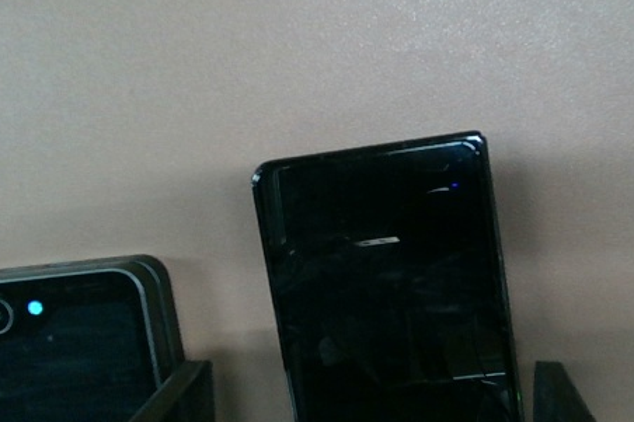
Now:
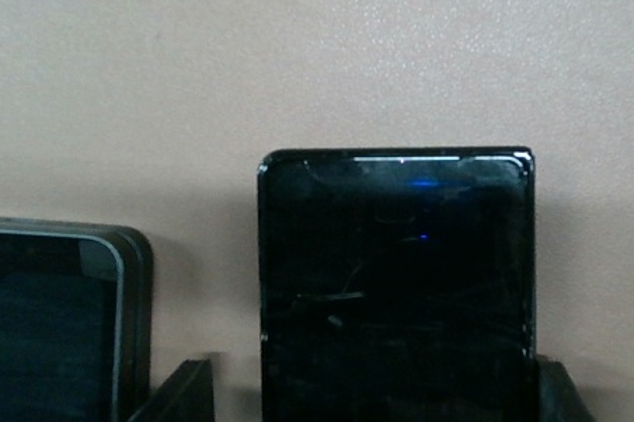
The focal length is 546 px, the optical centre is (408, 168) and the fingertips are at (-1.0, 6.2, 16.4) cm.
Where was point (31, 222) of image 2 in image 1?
[65, 264]
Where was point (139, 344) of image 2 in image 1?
[172, 347]
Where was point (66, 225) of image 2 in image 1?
[92, 262]
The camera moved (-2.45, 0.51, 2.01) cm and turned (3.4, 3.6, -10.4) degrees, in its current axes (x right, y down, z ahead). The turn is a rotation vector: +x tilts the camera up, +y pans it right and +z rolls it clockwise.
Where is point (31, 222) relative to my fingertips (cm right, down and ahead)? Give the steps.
Match in image 1: (65, 264)
Lens distortion: small
Without the rotation = (65, 264) rotated by (-3.4, -3.6, 10.4) degrees = (-4, 232)
Disparity in x = -4 - 31 = -35 px
Pixels from centre = -4 - 408 = -412 px
Depth = (focal length * move right - pixels from centre * move ahead) / disparity = (546 * (-2.45) - (-412) * 2.01) / (-35) = (-1337.7 - (-828.12)) / (-35) = -509.58 / (-35) = 14.6 cm
Right of the camera = (x - centre x) * depth / focal length = (31 - 408) * 14.6 / 546 = -10.1 cm
Down from the camera = (y - centre y) * depth / focal length = (222 - 168) * 14.6 / 546 = 1.4 cm
From the fingertips = (right, down, depth) - fingertips = (-10.1, 1.4, 14.6) - (-1.0, 6.2, 16.4) = (-9.1, -4.8, -1.8) cm
If I closed now, would that point be between the fingertips? no
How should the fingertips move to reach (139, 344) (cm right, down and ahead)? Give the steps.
Match in image 1: (172, 347)
Lens distortion: small
Without the rotation = (172, 347) rotated by (-3.4, -3.6, 10.4) degrees = (92, 338)
Disparity in x = 92 - 139 = -47 px
Pixels from centre = 92 - 408 = -316 px
Depth = (focal length * move right - pixels from centre * move ahead) / disparity = (546 * (-2.45) - (-316) * 2.01) / (-47) = (-1337.7 - (-635.16)) / (-47) = -702.54 / (-47) = 14.9 cm
Right of the camera = (x - centre x) * depth / focal length = (139 - 408) * 14.9 / 546 = -7.3 cm
Down from the camera = (y - centre y) * depth / focal length = (344 - 168) * 14.9 / 546 = 4.8 cm
From the fingertips = (right, down, depth) - fingertips = (-7.3, 4.8, 14.9) - (-1.0, 6.2, 16.4) = (-6.3, -1.4, -1.5) cm
If I closed now, would that point be between the fingertips? no
